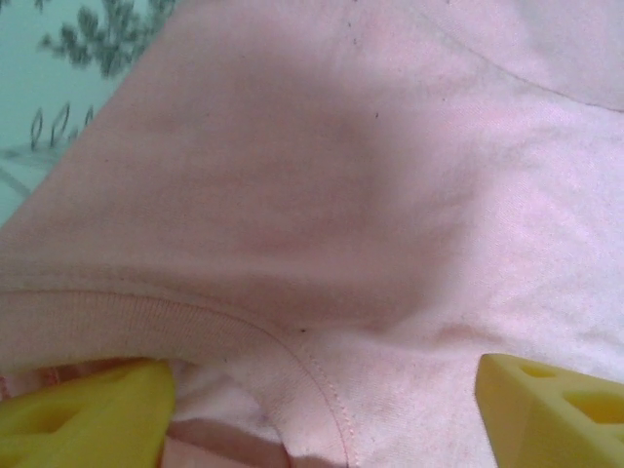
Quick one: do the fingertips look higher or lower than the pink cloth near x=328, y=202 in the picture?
lower

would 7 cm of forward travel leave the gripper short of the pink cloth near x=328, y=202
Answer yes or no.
no

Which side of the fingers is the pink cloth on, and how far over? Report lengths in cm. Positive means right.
0.2

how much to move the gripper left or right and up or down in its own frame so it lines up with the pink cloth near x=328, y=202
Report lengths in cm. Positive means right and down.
0.2, -3.2

